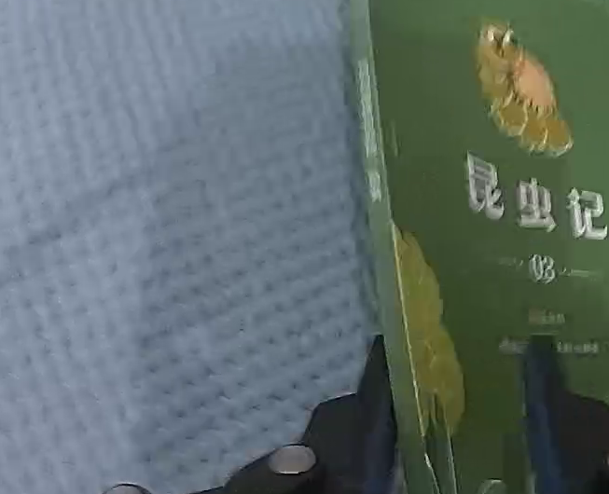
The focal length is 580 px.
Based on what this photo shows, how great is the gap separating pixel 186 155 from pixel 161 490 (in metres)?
0.083

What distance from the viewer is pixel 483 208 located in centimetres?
15.5

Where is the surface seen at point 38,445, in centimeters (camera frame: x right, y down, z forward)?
(-6.5, 4.6, 11.8)

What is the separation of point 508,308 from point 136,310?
96 mm

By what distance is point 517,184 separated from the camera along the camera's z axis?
16.3cm

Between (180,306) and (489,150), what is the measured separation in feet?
0.324

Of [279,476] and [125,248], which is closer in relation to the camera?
[279,476]

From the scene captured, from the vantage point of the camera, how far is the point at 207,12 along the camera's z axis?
15.9 cm

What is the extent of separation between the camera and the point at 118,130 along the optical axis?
0.472 ft

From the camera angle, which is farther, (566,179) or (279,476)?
(566,179)

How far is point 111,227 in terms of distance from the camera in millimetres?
137

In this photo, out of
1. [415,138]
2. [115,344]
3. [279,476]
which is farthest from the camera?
[415,138]

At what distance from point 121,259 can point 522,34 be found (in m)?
0.152

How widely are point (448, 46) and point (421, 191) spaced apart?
5.4 cm

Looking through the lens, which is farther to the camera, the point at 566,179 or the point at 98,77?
the point at 566,179

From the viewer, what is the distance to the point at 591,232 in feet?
0.553

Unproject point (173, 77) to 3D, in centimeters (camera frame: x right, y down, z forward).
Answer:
(-3.8, -4.5, 15.2)

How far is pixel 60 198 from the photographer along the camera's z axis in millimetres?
134

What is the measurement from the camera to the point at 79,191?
13.7cm

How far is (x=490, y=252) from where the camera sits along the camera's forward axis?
0.151 meters

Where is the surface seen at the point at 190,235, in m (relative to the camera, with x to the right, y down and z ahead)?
(-0.029, -0.003, 0.143)

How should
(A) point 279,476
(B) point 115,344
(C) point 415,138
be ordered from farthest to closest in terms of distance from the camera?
(C) point 415,138, (B) point 115,344, (A) point 279,476
